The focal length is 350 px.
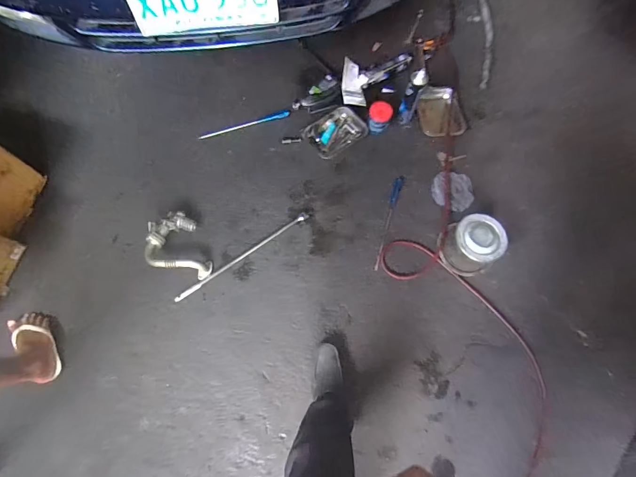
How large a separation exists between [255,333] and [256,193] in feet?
1.79

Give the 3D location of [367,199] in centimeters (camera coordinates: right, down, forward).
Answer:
(19.6, -15.7, 141.2)

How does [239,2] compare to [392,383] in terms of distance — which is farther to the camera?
[392,383]

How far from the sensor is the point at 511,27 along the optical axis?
63.91 inches

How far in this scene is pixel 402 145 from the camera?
148.9 cm

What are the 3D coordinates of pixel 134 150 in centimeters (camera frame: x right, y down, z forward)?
(-76.7, -36.7, 147.9)

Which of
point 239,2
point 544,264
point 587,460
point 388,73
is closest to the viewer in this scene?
point 239,2

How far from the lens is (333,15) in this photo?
3.650 ft

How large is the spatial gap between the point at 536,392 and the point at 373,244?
73.0 cm

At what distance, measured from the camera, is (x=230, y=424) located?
1.17m

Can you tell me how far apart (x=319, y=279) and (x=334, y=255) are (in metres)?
0.11

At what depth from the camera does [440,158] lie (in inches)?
56.67

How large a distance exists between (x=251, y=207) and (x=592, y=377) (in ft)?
4.74

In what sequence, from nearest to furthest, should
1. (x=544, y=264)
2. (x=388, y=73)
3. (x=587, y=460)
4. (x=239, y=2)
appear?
(x=239, y=2) → (x=587, y=460) → (x=544, y=264) → (x=388, y=73)

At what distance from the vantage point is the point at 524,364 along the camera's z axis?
1186mm

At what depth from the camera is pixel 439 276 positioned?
128.1 cm

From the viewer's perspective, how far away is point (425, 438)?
1133 millimetres

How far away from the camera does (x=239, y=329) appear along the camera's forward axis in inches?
48.80

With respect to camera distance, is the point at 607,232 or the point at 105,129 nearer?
the point at 607,232

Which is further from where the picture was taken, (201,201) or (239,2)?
(201,201)

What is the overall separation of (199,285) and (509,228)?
1.28 metres

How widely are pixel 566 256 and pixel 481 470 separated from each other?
821 millimetres

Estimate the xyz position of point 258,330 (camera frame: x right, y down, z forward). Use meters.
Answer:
(-0.207, 0.324, 1.239)
